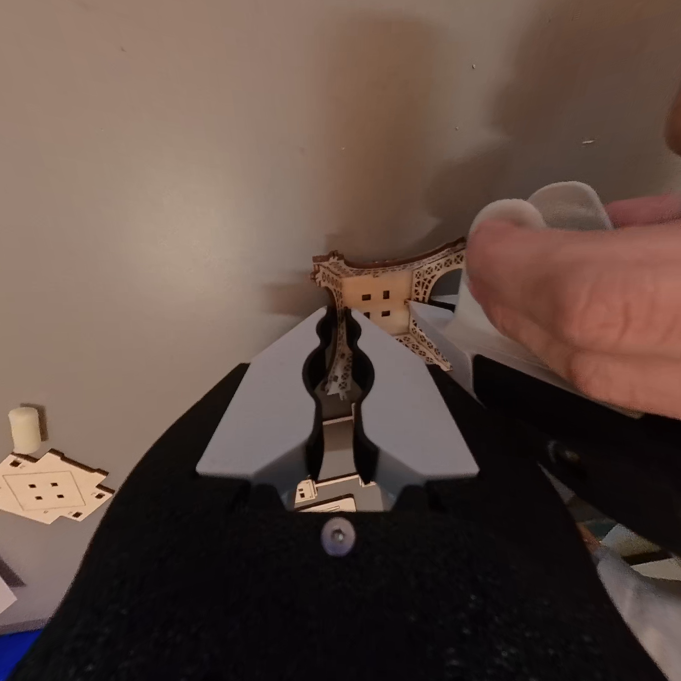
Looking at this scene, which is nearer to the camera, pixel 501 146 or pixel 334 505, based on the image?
pixel 501 146

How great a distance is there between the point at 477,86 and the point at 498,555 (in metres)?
0.160

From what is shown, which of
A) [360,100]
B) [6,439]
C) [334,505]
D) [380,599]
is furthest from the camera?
[334,505]

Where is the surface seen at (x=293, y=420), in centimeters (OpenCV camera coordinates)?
(-1.3, 2.1, 7.7)

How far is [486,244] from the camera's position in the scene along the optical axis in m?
0.079

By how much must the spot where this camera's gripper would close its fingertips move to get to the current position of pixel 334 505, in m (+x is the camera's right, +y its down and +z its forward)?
(-0.005, 0.146, 0.075)

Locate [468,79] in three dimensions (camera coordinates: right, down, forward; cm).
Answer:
(5.2, -10.6, 11.6)

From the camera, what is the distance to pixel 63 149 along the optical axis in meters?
0.104

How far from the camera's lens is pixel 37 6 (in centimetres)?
8.8

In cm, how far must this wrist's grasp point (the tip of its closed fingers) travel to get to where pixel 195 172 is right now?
8.7

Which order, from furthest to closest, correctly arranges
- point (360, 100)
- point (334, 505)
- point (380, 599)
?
1. point (334, 505)
2. point (360, 100)
3. point (380, 599)

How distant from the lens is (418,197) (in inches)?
5.28

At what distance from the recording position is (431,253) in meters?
0.144

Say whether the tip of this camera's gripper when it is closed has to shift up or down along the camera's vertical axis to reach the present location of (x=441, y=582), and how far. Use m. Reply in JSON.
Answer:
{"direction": "down", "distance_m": 0.052}

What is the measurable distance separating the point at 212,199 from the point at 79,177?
1.85 inches

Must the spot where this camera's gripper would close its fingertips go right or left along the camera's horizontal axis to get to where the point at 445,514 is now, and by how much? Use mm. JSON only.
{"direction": "right", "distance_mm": 21}

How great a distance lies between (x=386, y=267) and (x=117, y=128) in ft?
0.390

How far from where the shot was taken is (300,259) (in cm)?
13.8

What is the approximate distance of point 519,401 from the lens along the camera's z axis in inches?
3.13

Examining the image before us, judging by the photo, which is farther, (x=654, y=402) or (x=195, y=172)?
(x=195, y=172)

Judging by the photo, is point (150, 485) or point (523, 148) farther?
point (523, 148)

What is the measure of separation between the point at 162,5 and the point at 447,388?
0.501 ft

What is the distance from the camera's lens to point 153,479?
6.3 cm

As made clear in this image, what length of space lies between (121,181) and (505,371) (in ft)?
0.507

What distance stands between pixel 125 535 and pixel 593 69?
0.733 ft

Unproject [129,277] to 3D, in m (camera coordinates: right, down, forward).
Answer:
(-0.095, -0.028, 0.128)

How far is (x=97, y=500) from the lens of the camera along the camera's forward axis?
0.595 ft
